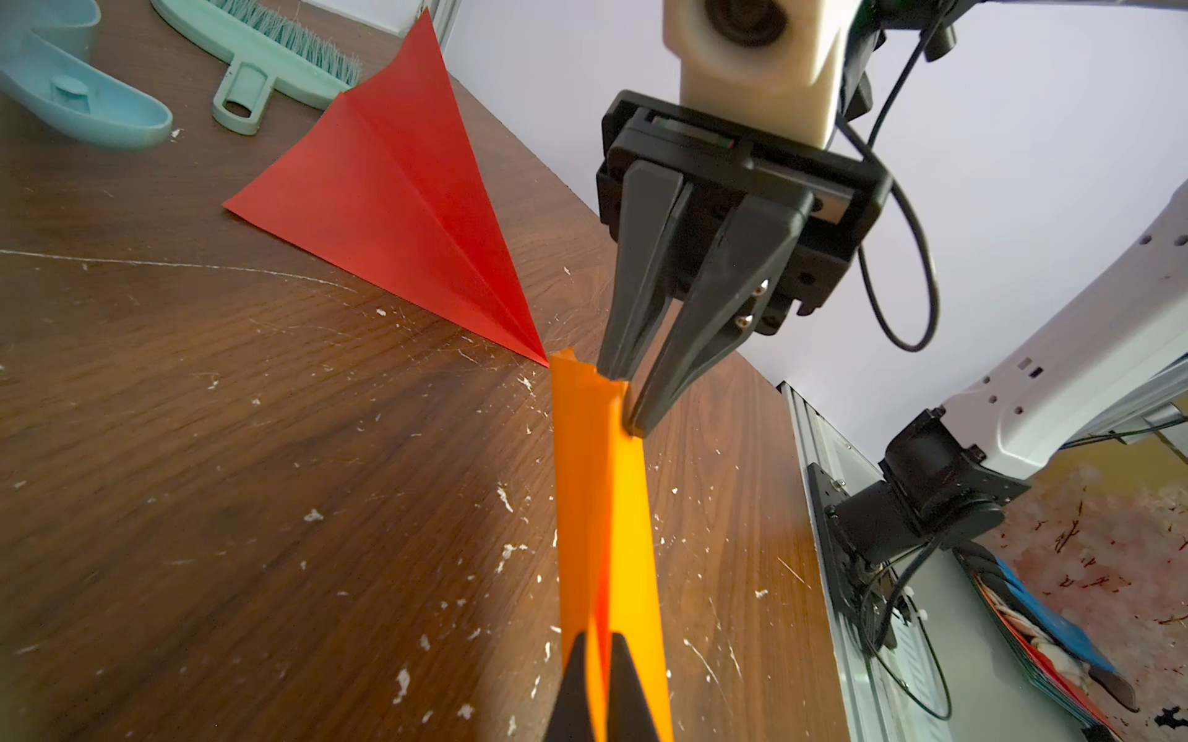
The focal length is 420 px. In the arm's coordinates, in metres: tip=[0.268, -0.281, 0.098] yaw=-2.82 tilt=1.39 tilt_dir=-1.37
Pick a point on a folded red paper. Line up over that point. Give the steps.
Folded red paper: pixel (398, 192)
Going straight down, the gripper lands at: (596, 639)
Offset right in the picture ≈ -0.130 m
Offset up in the picture ≈ 0.285 m
Picture right, in the arm's axes = (cos(yaw), sin(yaw)) = (cos(-2.82), sin(-2.82)) = (-0.949, -0.316)
Picture up, in the arm's axes = (-sin(yaw), cos(yaw)) = (0.316, -0.949)
Move = offset right · picture right + offset up · picture up = -0.130 · (-0.949, -0.316) + 0.285 · (0.316, -0.949) = (0.213, -0.229) m
Goal = tip + move = (0.268, -0.281) + (0.213, -0.229) = (0.481, -0.510) m
Length of the move = √(0.213² + (-0.229)²) = 0.313 m
Lined up before moving (within 0.02 m)? 0.313 ≥ 0.02, so no
